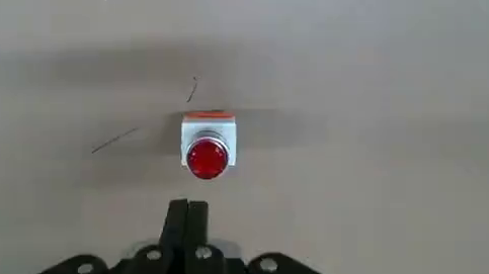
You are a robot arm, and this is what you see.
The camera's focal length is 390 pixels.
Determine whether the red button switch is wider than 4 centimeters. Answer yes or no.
No

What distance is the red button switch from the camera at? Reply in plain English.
I'd say 23.6 centimeters.

